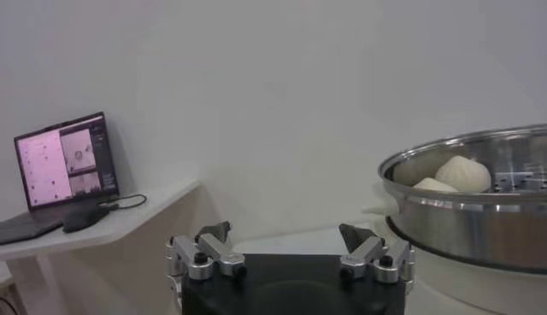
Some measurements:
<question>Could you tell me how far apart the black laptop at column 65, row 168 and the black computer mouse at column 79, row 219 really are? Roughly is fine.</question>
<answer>Estimated: 0.39 m.</answer>
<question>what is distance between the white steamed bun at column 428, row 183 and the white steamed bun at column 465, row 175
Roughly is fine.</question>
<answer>Around 0.10 m, point to point.</answer>
